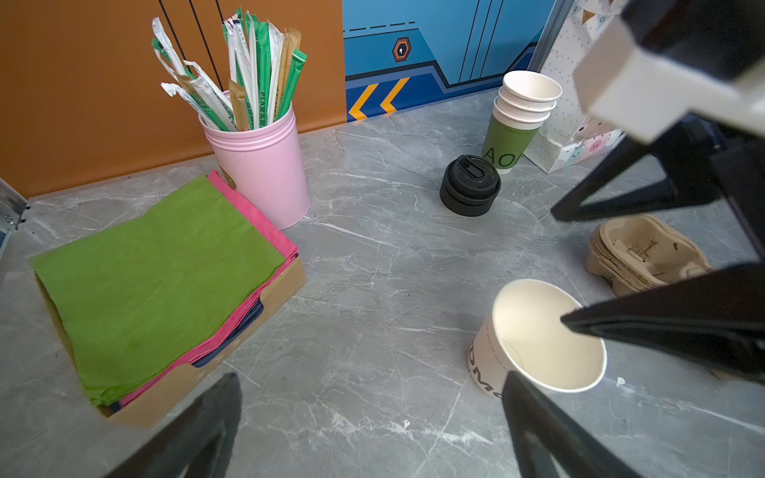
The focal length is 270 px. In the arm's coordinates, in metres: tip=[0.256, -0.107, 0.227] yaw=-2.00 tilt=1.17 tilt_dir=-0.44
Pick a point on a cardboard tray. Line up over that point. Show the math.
Cardboard tray: pixel (150, 407)
Where the gripper would land: (363, 446)
Offset right in the image ~ -0.198 m
Offset up in the image ~ 0.026 m
Image right, in the arm's axes = (cos(yaw), sin(yaw)) = (cos(-2.00), sin(-2.00)) = (-0.416, -0.909)
Image up, in the arm's axes = (-sin(yaw), cos(yaw)) = (0.909, -0.416)
Move = offset right * image right + offset up * image up = -0.198 * (-0.416, -0.909) + 0.026 * (0.909, -0.416) = (0.106, 0.169) m
New position = tip + move = (0.256, -0.107) + (0.106, 0.169) = (0.362, 0.062) m
Distance to move = sqrt(0.106**2 + 0.169**2) = 0.199 m
Lined up before moving (within 0.02 m)? 0.199 >= 0.02, so no
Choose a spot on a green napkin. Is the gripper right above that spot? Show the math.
Green napkin: pixel (150, 283)
Where the gripper would land: (363, 446)
Offset right in the image ~ -0.242 m
Offset up in the image ~ 0.138 m
Image right, in the arm's axes = (cos(yaw), sin(yaw)) = (cos(-2.00), sin(-2.00)) = (-0.416, -0.909)
Image up, in the arm's axes = (-sin(yaw), cos(yaw)) = (0.909, -0.416)
Move = offset right * image right + offset up * image up = -0.242 * (-0.416, -0.909) + 0.138 * (0.909, -0.416) = (0.226, 0.163) m
New position = tip + move = (0.256, -0.107) + (0.226, 0.163) = (0.482, 0.056) m
Distance to move = sqrt(0.226**2 + 0.163**2) = 0.279 m
Lined up (within 0.02 m)? 0.279 >= 0.02, so no
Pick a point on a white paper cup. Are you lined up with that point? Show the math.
White paper cup: pixel (524, 341)
Where the gripper would land: (363, 446)
Offset right in the image ~ 0.178 m
Offset up in the image ~ 0.085 m
Image right, in the arm's axes = (cos(yaw), sin(yaw)) = (cos(-2.00), sin(-2.00)) = (-0.416, -0.909)
Image up, in the arm's axes = (-sin(yaw), cos(yaw)) = (0.909, -0.416)
Move = offset right * image right + offset up * image up = 0.178 * (-0.416, -0.909) + 0.085 * (0.909, -0.416) = (0.003, -0.197) m
New position = tip + move = (0.256, -0.107) + (0.003, -0.197) = (0.259, -0.304) m
Distance to move = sqrt(0.003**2 + (-0.197)**2) = 0.197 m
Lined up (within 0.02 m)? 0.197 >= 0.02, so no
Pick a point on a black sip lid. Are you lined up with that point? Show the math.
Black sip lid: pixel (471, 185)
Where the gripper would land: (363, 446)
Offset right in the image ~ 0.163 m
Offset up in the image ~ 0.299 m
Image right, in the arm's axes = (cos(yaw), sin(yaw)) = (cos(-2.00), sin(-2.00)) = (-0.416, -0.909)
Image up, in the arm's axes = (-sin(yaw), cos(yaw)) = (0.909, -0.416)
Move = offset right * image right + offset up * image up = 0.163 * (-0.416, -0.909) + 0.299 * (0.909, -0.416) = (0.204, -0.273) m
New position = tip + move = (0.256, -0.107) + (0.204, -0.273) = (0.460, -0.380) m
Distance to move = sqrt(0.204**2 + (-0.273)**2) = 0.341 m
Lined up (within 0.02 m)? 0.341 >= 0.02, so no
